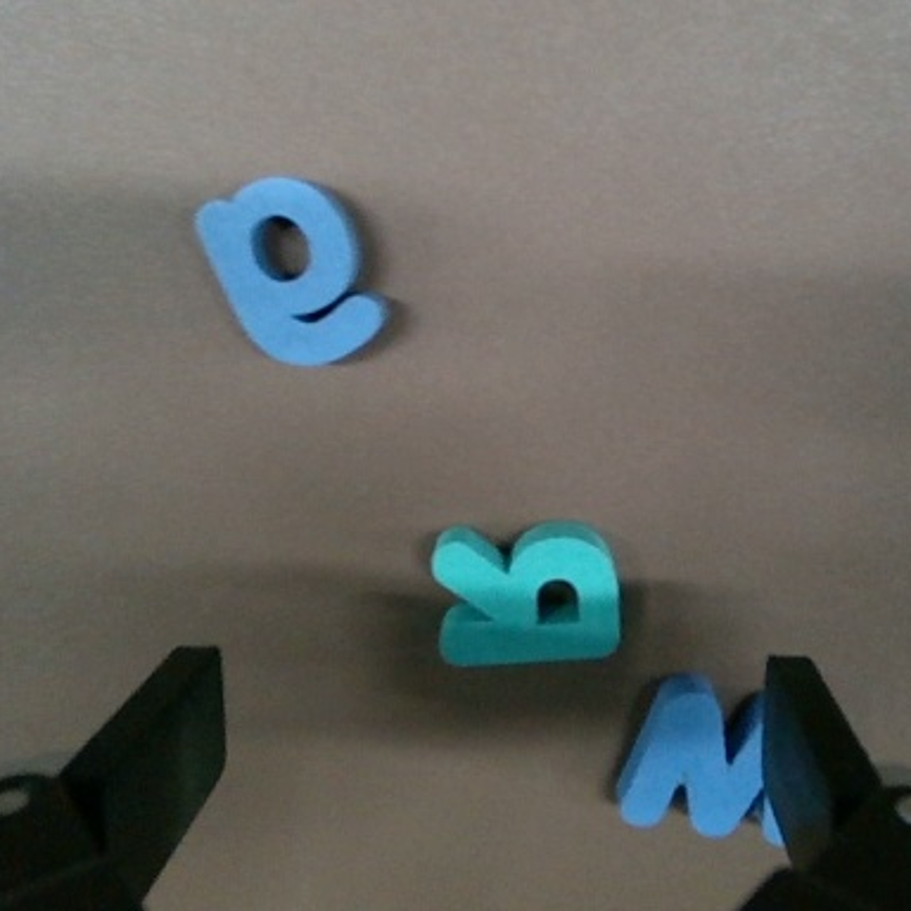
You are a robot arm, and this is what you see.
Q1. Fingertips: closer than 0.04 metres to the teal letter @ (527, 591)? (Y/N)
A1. Y

